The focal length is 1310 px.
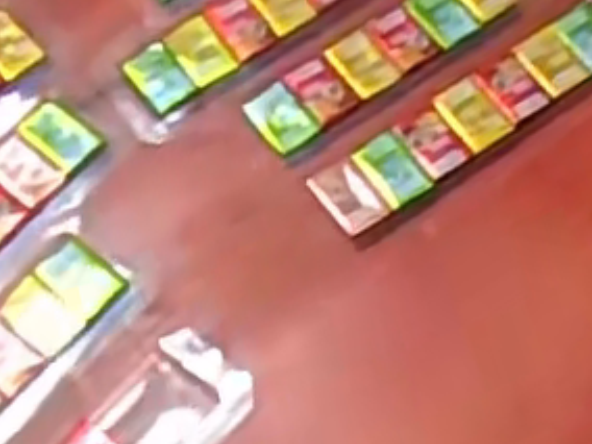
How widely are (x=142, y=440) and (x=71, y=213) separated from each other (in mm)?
82

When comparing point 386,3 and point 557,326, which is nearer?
point 557,326

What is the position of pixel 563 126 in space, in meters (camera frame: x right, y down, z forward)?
(0.091, -0.033, 0.439)

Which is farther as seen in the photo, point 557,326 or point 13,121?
point 13,121

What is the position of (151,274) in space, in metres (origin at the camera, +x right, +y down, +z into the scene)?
(-0.047, 0.017, 0.428)

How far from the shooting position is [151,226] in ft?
1.435

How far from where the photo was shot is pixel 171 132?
17.63 inches

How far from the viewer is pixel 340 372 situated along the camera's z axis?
409 millimetres

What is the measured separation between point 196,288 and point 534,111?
128 mm

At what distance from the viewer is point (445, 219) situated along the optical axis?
430 millimetres

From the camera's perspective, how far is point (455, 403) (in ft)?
1.322

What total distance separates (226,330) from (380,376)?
51 mm

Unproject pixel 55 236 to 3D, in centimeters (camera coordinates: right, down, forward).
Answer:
(-7.8, 0.5, 43.2)

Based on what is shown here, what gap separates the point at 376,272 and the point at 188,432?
7.9 centimetres

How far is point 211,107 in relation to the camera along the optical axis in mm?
450

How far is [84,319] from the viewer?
0.422m

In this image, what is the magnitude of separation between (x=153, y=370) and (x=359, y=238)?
78 millimetres

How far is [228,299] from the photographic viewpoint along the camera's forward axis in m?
0.423

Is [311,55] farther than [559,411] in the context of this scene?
Yes

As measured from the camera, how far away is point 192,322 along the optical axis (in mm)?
420
